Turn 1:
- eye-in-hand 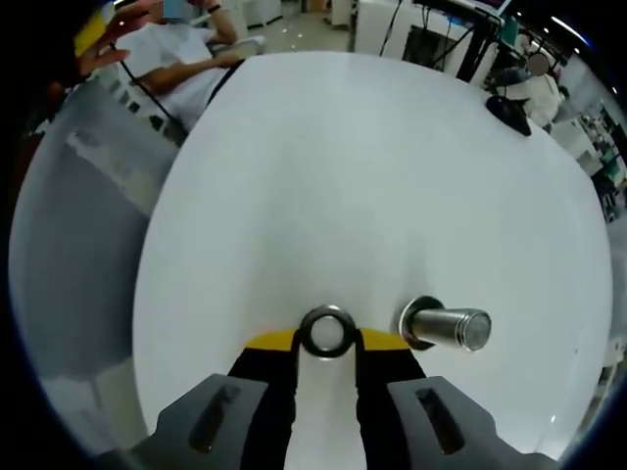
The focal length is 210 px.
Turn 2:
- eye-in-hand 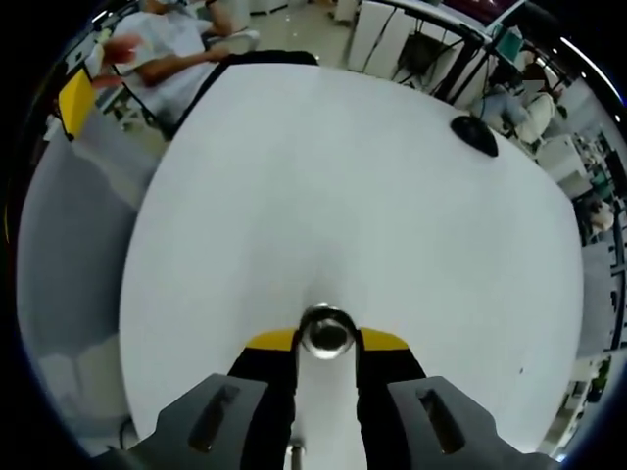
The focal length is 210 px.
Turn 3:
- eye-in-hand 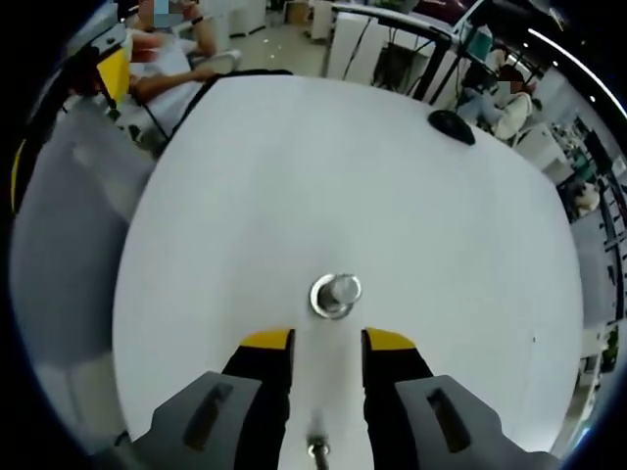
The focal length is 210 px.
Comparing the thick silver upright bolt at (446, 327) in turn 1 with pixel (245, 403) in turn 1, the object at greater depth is the thick silver upright bolt at (446, 327) in turn 1.
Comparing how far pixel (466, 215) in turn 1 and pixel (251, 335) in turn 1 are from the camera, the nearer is pixel (251, 335) in turn 1.
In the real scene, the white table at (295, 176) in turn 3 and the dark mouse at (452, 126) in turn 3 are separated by 304 mm, point to point.
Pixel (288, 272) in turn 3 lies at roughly 174 mm from the camera.
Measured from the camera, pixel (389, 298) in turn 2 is 180 mm away.
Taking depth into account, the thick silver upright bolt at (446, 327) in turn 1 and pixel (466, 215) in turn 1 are 116 mm apart.
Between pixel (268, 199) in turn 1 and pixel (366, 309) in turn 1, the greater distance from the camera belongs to pixel (268, 199) in turn 1.
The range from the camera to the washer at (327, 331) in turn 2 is 112 mm.
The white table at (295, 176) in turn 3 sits 212 mm from the camera.
